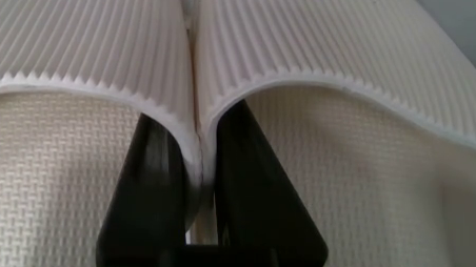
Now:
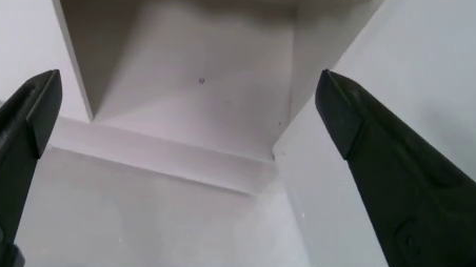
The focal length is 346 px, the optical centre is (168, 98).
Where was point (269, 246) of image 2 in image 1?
out of view
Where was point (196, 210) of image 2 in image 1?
out of view
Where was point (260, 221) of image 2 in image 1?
out of view
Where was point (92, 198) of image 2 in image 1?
out of view
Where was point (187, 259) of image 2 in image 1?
out of view
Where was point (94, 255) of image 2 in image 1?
out of view
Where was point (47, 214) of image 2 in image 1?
out of view
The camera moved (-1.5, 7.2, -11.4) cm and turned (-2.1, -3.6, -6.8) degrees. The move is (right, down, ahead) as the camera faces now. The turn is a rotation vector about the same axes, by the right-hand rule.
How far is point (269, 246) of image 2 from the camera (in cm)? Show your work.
In image 1: out of view, so can't triangulate
Depth by eye ≈ 54.0 cm
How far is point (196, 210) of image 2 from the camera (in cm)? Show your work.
In image 1: out of view, so can't triangulate
Depth by eye ≈ 57.3 cm
